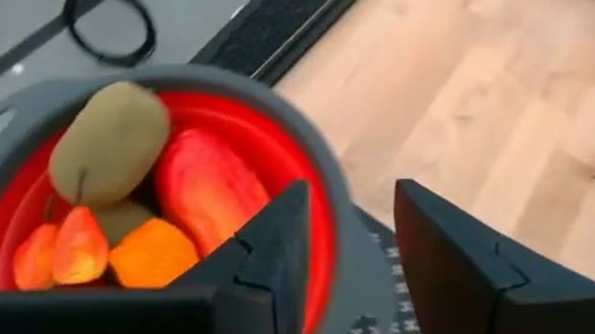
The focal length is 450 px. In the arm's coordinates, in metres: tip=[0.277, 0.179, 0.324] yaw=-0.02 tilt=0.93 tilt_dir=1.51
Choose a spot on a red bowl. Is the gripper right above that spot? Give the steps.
Red bowl: at (260, 140)
Going straight down, the gripper lands at: (315, 296)
Offset right in the image ≈ -0.033 m
Offset up in the image ≈ 0.093 m
Image right, in the arm's axes = (cos(yaw), sin(yaw)) = (cos(-0.02), sin(-0.02)) = (1.000, -0.020)
Image up, in the arm's axes = (-sin(yaw), cos(yaw)) = (0.020, 1.000)
Move = offset right × image right + offset up × image up = -0.033 × (1.000, -0.020) + 0.093 × (0.020, 1.000) = (-0.031, 0.094) m
New position = tip + move = (0.277, 0.179) + (-0.031, 0.094) = (0.246, 0.273) m
Distance to move = √((-0.031)² + 0.094²) = 0.099 m
Lined up (within 0.02 m)? 0.099 ≥ 0.02, so no
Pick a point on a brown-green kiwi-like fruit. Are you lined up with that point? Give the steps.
Brown-green kiwi-like fruit: at (107, 149)
Going straight down, the gripper lands at: (315, 296)
Offset right in the image ≈ -0.108 m
Offset up in the image ≈ 0.067 m
Image right, in the arm's axes = (cos(yaw), sin(yaw)) = (cos(-0.02), sin(-0.02)) = (1.000, -0.020)
Image up, in the arm's axes = (-sin(yaw), cos(yaw)) = (0.020, 1.000)
Move = offset right × image right + offset up × image up = -0.108 × (1.000, -0.020) + 0.067 × (0.020, 1.000) = (-0.107, 0.069) m
New position = tip + move = (0.277, 0.179) + (-0.107, 0.069) = (0.170, 0.248) m
Distance to move = √((-0.107)² + 0.069²) = 0.127 m
Lined up (within 0.02 m)? 0.127 ≥ 0.02, so no
